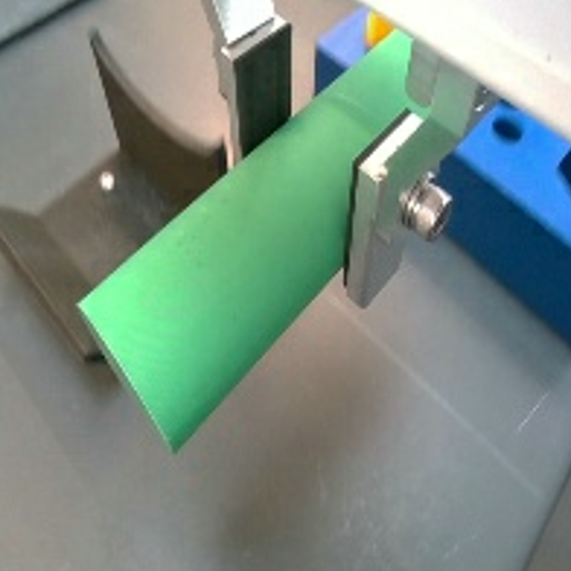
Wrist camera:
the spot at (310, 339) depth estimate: 27.5 cm
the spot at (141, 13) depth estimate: 43.9 cm
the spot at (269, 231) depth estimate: 11.5 cm
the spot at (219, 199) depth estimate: 11.8 cm
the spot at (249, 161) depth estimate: 12.6 cm
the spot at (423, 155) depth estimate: 10.8 cm
